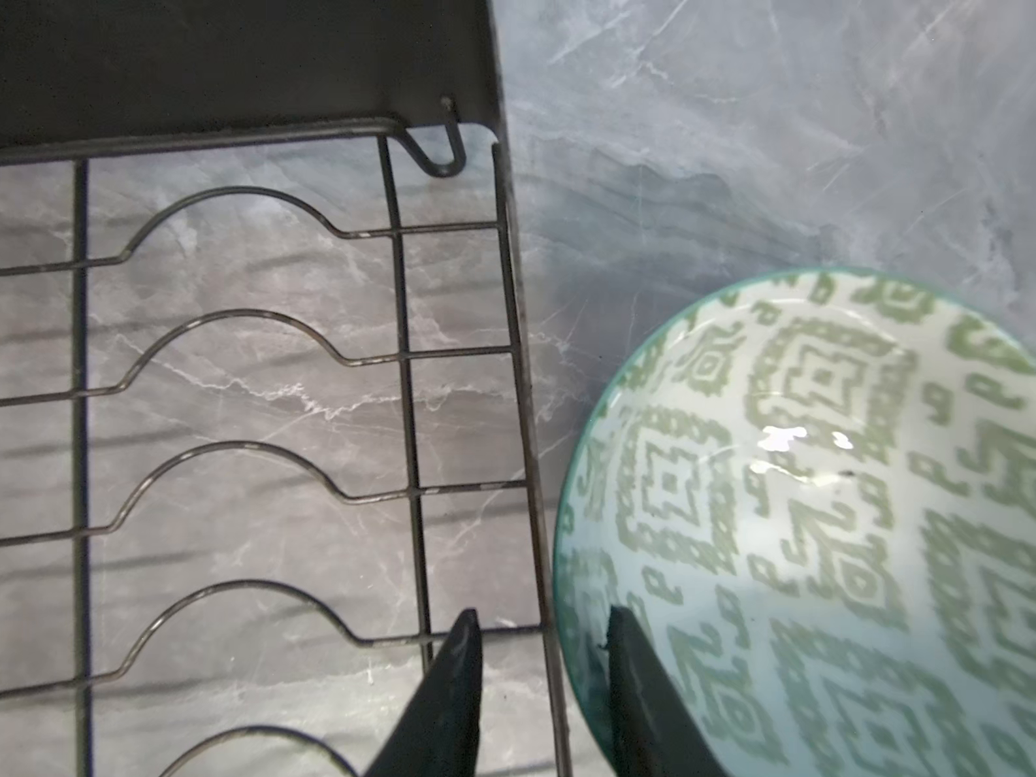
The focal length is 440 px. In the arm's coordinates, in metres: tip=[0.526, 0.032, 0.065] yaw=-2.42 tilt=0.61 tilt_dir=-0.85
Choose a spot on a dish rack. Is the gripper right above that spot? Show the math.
Dish rack: at (202, 60)
Going straight down, the gripper lands at: (538, 569)
Offset right in the image ≈ -0.081 m
Offset up in the image ≈ 0.123 m
Image right, in the arm's axes = (cos(yaw), sin(yaw)) = (cos(-2.42), sin(-2.42)) = (-0.751, -0.661)
Image up, in the arm's axes = (-sin(yaw), cos(yaw)) = (0.661, -0.751)
Move = offset right · image right + offset up · image up = -0.081 · (-0.751, -0.661) + 0.123 · (0.661, -0.751) = (0.142, -0.039) m
Target = tip + move = (0.526, 0.032) + (0.142, -0.039) = (0.668, -0.007) m
Distance to move = √(0.142² + (-0.039)²) = 0.147 m
Lined up (within 0.02 m)? 0.147 ≥ 0.02, so no
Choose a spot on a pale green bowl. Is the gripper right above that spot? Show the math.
Pale green bowl: at (848, 510)
Going straight down, the gripper lands at: (538, 569)
Offset right in the image ≈ 0.092 m
Offset up in the image ≈ 0.019 m
Image right, in the arm's axes = (cos(yaw), sin(yaw)) = (cos(-2.42), sin(-2.42)) = (-0.751, -0.661)
Image up, in the arm's axes = (-sin(yaw), cos(yaw)) = (0.661, -0.751)
Move = offset right · image right + offset up · image up = 0.092 · (-0.751, -0.661) + 0.019 · (0.661, -0.751) = (-0.057, -0.075) m
Target = tip + move = (0.526, 0.032) + (-0.057, -0.075) = (0.469, -0.043) m
Distance to move = √((-0.057)² + (-0.075)²) = 0.094 m
Lined up (within 0.02 m)? 0.094 ≥ 0.02, so no
